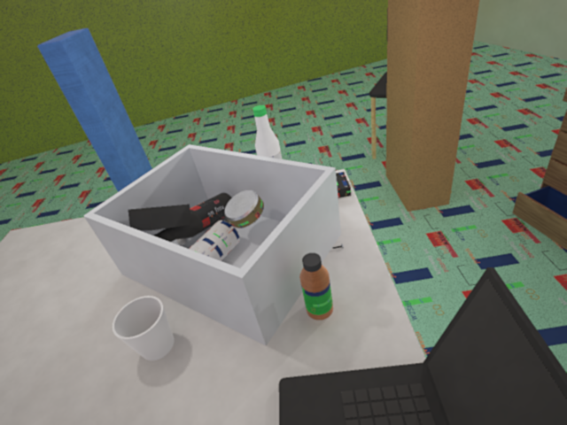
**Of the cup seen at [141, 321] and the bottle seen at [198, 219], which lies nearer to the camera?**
The cup.

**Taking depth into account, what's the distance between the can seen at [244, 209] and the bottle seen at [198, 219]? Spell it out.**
Five inches.

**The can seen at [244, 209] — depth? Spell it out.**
Twenty-nine inches.

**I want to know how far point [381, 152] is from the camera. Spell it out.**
Ninety-six inches.

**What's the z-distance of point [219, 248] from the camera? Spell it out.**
Twenty-eight inches.

